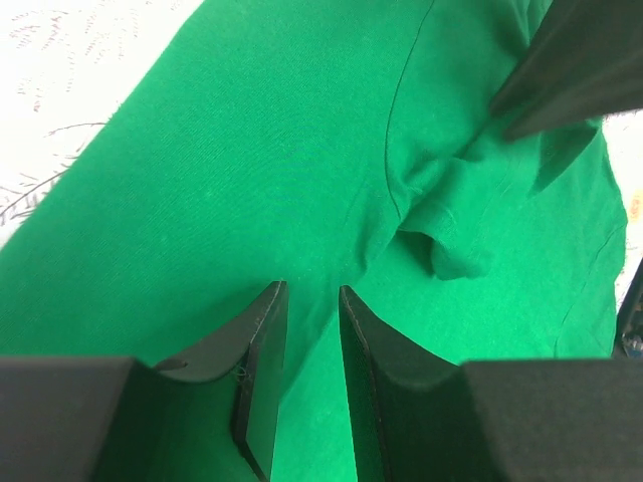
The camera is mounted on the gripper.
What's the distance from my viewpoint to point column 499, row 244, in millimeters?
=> about 248 mm
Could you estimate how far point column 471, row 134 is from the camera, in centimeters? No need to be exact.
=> about 22 cm
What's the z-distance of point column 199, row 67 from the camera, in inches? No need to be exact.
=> about 5 in
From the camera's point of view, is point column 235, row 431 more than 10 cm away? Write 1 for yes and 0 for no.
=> 0
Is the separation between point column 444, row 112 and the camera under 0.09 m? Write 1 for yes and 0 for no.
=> 0
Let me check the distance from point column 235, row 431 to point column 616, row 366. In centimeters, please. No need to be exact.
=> about 5 cm
